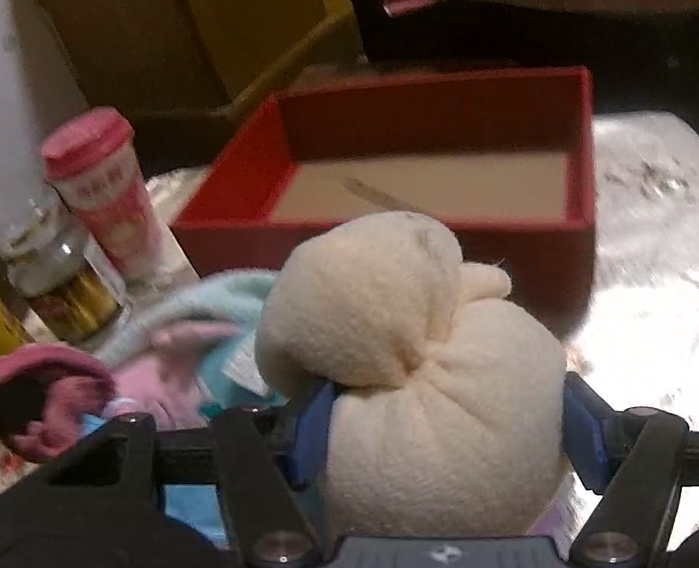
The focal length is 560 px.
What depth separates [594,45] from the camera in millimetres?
508

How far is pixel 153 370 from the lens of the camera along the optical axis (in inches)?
11.40

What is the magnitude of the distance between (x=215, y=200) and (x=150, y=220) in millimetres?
70

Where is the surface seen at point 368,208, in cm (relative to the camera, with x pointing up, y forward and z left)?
(6.1, 44.6, -1.5)

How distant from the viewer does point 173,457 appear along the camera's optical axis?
0.091 metres

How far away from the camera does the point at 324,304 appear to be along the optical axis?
0.129 m

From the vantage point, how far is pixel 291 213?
47.3 centimetres

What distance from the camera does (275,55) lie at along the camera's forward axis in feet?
3.258

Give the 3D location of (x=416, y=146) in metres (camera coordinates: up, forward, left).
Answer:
(0.121, 0.478, -0.057)

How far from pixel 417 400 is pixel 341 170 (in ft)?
1.295

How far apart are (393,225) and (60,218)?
330 millimetres

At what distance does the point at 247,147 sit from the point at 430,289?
14.54 inches

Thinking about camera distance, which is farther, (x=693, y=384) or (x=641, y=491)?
(x=693, y=384)

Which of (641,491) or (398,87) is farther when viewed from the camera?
(398,87)

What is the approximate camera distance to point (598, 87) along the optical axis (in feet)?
1.777

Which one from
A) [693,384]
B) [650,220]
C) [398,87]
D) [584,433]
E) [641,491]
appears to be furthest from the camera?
[398,87]

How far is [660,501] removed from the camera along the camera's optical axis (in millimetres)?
61

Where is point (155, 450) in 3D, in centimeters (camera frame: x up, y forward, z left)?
(-2.7, 8.6, 3.3)

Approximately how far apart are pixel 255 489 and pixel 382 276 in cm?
6.6

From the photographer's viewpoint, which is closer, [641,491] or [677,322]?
[641,491]

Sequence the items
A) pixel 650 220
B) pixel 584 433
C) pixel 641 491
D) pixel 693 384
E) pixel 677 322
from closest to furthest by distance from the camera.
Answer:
pixel 641 491 → pixel 584 433 → pixel 693 384 → pixel 677 322 → pixel 650 220

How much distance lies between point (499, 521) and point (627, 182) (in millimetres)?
346

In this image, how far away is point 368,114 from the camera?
0.474 metres
